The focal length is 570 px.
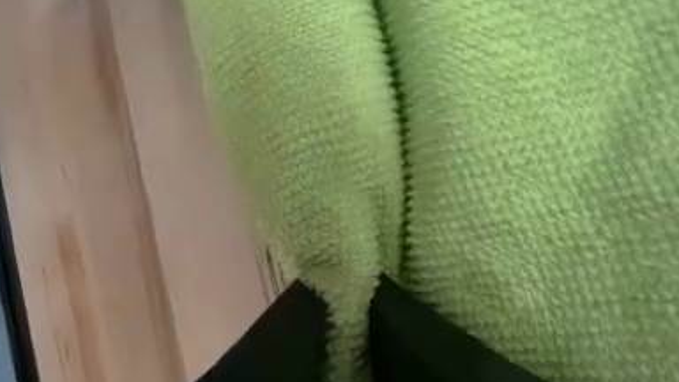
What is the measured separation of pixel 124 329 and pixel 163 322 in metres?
0.02

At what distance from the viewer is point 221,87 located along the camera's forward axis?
0.11 metres

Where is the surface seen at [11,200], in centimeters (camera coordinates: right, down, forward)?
(-12.5, 0.4, 20.7)

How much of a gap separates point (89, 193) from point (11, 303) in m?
0.08

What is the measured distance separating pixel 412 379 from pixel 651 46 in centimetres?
5.6

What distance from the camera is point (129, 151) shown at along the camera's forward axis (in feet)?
0.52

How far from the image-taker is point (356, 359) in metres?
0.09

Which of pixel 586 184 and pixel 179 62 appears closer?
pixel 586 184

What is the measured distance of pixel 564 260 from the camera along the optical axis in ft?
0.29

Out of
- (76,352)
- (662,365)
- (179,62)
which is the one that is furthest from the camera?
(76,352)

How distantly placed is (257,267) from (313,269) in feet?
0.13

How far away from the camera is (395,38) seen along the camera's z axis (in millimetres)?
102

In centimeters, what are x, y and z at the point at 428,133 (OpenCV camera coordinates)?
(1.5, -0.9, 9.7)

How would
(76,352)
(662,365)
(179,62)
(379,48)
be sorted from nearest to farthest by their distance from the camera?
1. (662,365)
2. (379,48)
3. (179,62)
4. (76,352)

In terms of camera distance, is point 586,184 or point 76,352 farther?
point 76,352

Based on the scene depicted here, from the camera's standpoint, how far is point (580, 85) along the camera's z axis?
0.09 metres

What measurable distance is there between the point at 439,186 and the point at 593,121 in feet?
0.08

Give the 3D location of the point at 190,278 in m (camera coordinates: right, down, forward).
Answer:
(-0.039, 0.023, 0.148)

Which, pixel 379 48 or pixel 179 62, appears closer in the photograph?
pixel 379 48

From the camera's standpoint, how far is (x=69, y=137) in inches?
7.02

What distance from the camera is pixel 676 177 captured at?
81 millimetres

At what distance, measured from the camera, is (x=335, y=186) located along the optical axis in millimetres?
97

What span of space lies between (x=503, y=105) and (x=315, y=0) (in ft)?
0.12
